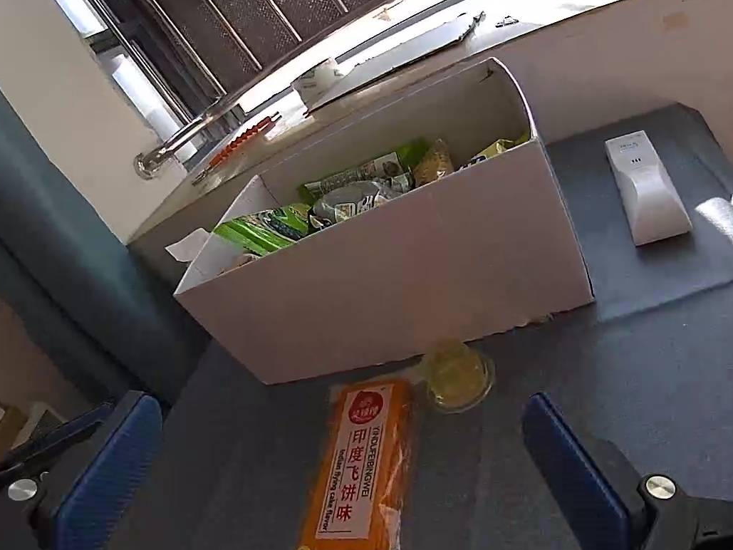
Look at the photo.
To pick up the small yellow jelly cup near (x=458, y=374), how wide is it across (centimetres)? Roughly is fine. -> 4cm.
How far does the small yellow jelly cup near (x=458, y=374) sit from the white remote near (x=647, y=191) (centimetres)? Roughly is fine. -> 18cm.
